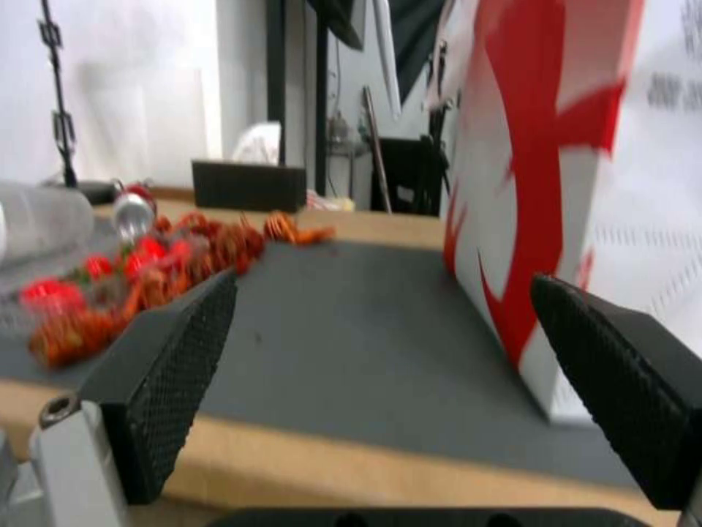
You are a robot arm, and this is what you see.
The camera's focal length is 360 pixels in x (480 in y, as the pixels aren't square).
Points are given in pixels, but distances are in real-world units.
Distance (the spot at x=76, y=402, the spot at x=629, y=97) = 25 cm
the spot at x=111, y=456 z distance from camera = 8 cm
the spot at x=17, y=338 z distance from camera = 30 cm
distance from the spot at x=610, y=283 to the spot at x=627, y=142 = 6 cm
